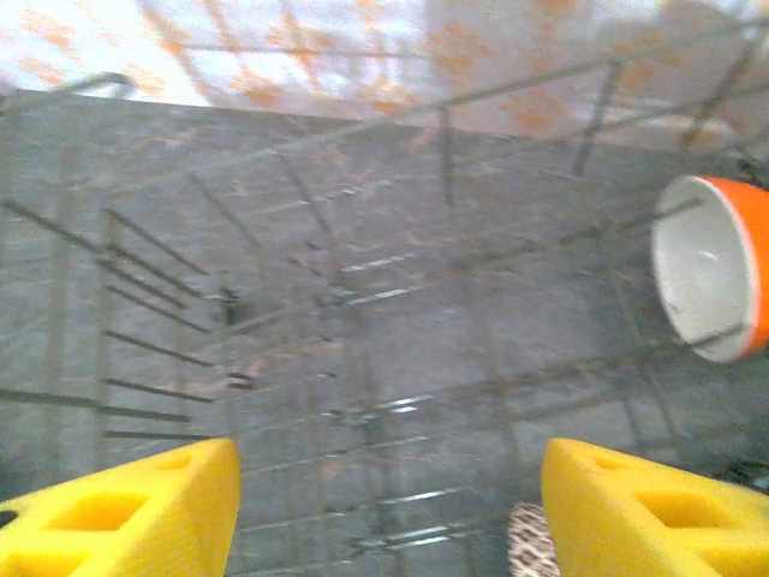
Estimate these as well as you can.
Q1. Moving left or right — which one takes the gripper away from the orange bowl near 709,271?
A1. Left

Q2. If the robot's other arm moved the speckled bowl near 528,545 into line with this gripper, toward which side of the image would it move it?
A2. Left

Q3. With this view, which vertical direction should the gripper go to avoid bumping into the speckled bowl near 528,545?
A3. Up

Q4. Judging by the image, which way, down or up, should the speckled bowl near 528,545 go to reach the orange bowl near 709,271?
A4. Up

